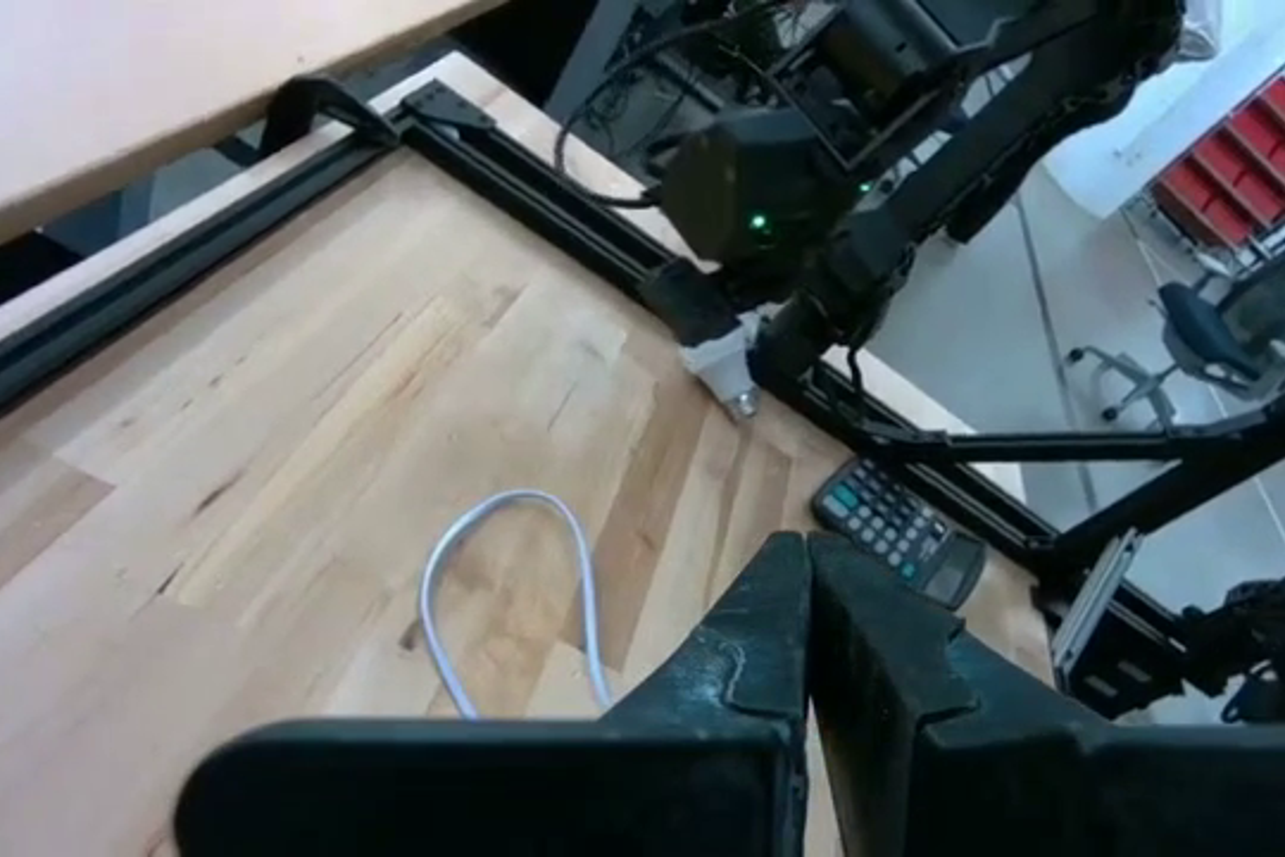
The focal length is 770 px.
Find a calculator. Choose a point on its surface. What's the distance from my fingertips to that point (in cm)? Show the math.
Where the fingertips would meet: at (814, 570), depth ≈ 11.0 cm
Calculator: at (895, 534), depth ≈ 66.7 cm
Ahead = object depth − fingertip depth = 66.7 − 11.0 = 55.7 cm
Right of the fingertips ≈ 12.2 cm
Down from the fingertips ≈ 6.7 cm
Straight-line distance = √(ahead² + right² + down²) = √(55.7² + 12.2² + 6.7²) = 57.4 cm
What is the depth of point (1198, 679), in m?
0.89
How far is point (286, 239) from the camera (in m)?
0.50
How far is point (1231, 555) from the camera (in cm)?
372.7
